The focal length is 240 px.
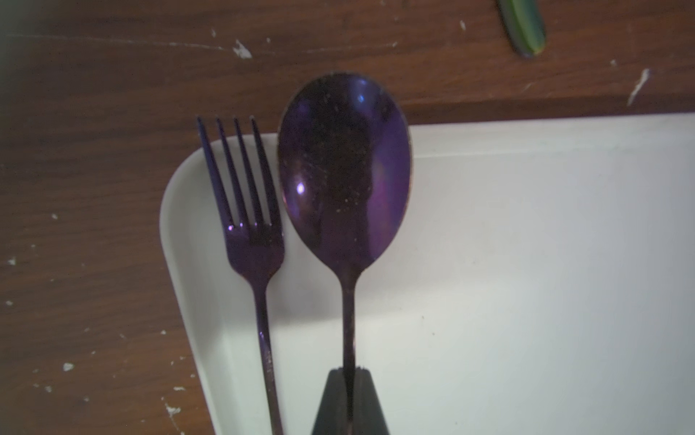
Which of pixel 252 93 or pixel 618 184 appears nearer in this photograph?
pixel 252 93

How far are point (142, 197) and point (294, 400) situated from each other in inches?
4.49

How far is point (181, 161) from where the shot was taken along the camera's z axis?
0.323 ft

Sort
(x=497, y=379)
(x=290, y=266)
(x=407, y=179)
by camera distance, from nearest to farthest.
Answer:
(x=407, y=179), (x=290, y=266), (x=497, y=379)

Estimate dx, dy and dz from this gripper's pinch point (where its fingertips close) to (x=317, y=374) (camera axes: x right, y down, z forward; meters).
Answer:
(-0.016, 0.019, 0.030)

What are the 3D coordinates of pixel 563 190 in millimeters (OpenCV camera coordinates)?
(105, -18, 118)

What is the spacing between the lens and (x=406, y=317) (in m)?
0.125

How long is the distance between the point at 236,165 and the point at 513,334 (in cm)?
16.3

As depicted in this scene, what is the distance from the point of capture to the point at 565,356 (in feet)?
0.479

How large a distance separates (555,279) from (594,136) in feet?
0.223

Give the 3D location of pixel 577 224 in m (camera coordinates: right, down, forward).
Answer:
(0.117, -0.003, 0.124)

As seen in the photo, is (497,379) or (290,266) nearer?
(290,266)

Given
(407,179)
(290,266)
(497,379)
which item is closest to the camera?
(407,179)

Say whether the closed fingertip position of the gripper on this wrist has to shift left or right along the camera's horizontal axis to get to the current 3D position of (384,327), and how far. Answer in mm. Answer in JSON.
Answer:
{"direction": "right", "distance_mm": 18}

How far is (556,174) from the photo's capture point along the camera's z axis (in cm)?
11.6

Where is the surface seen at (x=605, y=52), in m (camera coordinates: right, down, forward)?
(0.117, -0.076, 0.110)

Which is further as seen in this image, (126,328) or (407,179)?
(126,328)

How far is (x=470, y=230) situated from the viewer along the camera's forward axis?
4.62 inches

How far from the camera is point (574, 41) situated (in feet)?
0.352

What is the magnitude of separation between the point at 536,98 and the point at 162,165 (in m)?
0.164

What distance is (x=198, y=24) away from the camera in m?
0.089

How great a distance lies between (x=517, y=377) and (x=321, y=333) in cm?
12.3

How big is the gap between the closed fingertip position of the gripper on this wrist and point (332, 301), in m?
0.029

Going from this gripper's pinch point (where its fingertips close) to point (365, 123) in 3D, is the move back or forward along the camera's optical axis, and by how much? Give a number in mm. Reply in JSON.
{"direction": "back", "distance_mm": 20}

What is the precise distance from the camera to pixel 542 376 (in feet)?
0.484

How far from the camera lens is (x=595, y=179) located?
4.68 inches
